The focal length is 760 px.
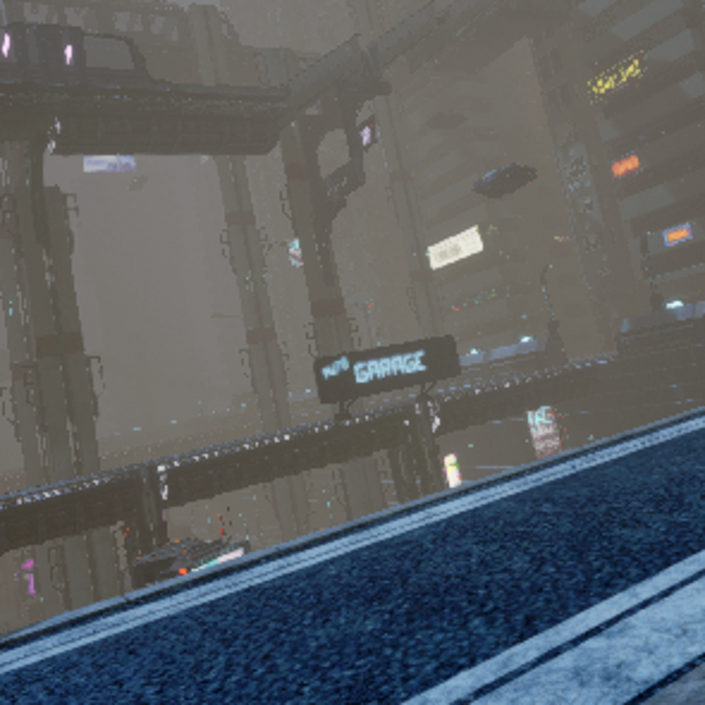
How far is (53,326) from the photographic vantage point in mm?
41115

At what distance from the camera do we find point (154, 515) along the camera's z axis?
32671 millimetres

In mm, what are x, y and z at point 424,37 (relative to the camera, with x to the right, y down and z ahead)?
(5148, -22053, 50799)

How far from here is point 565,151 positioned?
58599mm

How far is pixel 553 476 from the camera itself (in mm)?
7358

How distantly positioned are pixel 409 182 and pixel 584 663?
215ft

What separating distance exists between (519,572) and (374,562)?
54.0 inches

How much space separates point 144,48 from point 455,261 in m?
33.3

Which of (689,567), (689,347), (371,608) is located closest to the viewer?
(689,567)

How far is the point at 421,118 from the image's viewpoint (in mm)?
74900

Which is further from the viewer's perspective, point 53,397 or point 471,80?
point 471,80

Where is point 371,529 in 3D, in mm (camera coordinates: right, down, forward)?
(215, 1522, 6998)

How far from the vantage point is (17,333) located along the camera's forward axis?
1976 inches

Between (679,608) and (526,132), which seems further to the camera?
(526,132)

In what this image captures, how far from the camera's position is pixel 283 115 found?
1677 inches

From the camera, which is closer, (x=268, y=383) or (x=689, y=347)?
(x=689, y=347)

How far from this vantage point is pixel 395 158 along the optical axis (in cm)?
6575

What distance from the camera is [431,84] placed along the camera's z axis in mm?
73098

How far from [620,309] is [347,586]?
189ft

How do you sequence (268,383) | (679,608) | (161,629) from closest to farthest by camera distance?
(679,608), (161,629), (268,383)

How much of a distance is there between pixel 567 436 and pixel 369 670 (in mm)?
46899

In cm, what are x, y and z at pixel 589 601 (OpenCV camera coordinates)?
(114, 116, 368)

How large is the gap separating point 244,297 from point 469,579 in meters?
54.0
